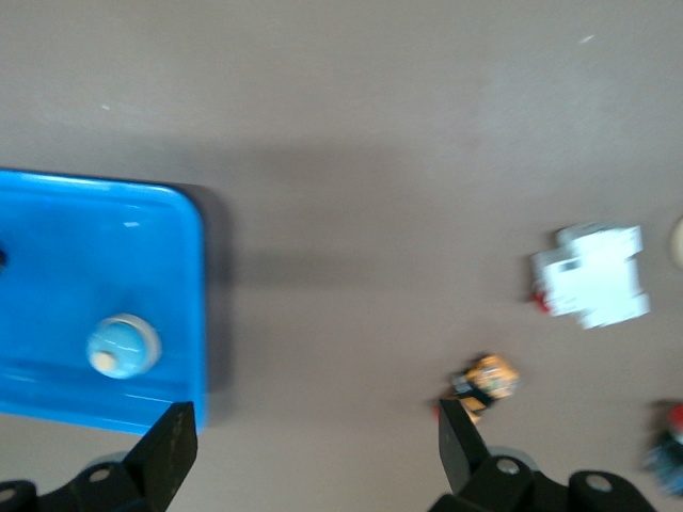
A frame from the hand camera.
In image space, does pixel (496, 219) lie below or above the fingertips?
Pixel (496, 219) appears above the fingertips in the picture.
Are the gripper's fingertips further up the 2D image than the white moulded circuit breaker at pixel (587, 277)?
No.
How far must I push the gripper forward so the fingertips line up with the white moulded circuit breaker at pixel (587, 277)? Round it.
Something like 16 cm.
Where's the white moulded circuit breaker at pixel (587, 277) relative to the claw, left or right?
Right, no doubt.
